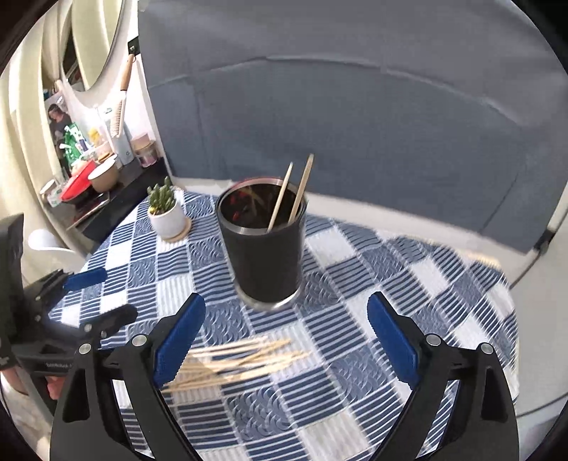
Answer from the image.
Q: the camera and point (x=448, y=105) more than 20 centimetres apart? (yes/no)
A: Yes.
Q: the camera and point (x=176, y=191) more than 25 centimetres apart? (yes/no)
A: Yes.
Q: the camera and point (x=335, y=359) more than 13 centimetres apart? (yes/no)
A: Yes.
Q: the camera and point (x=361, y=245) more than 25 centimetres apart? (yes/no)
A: Yes.
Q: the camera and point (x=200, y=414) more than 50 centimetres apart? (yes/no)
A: No.
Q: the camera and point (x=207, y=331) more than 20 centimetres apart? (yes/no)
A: Yes.
